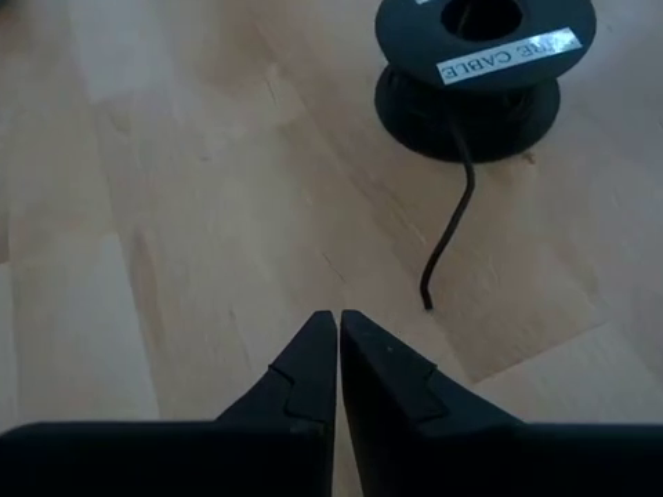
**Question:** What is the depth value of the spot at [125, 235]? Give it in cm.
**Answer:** Close to 16.3 cm.

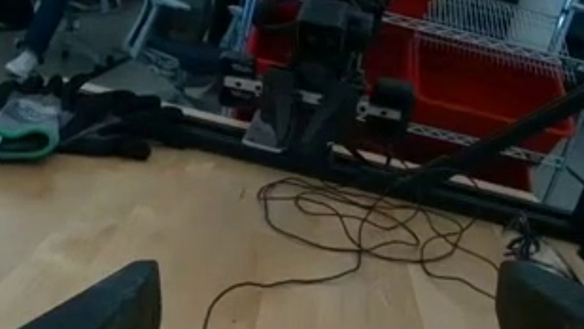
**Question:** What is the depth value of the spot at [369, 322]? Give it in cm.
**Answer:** Close to 46.4 cm.

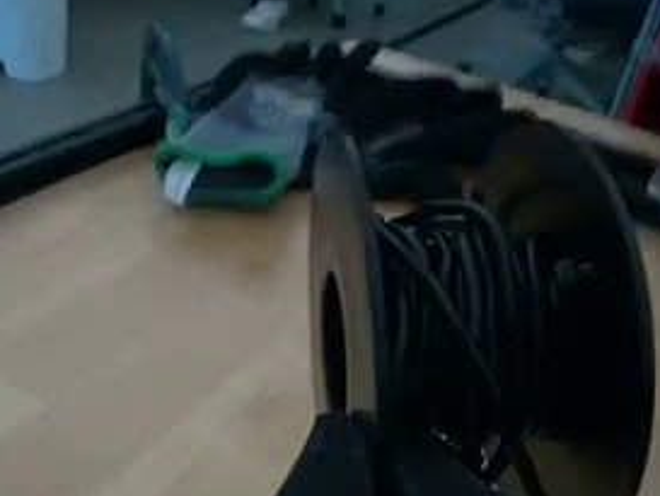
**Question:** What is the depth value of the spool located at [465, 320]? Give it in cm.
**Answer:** Close to 11.8 cm.

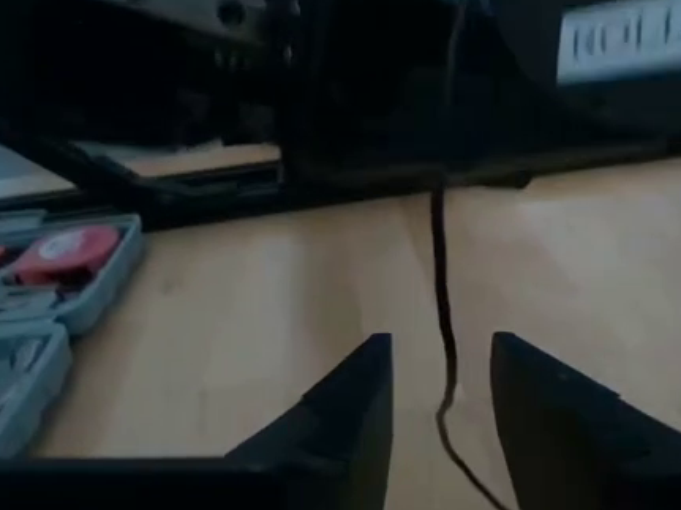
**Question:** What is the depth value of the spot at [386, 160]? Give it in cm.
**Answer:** Close to 11.6 cm.

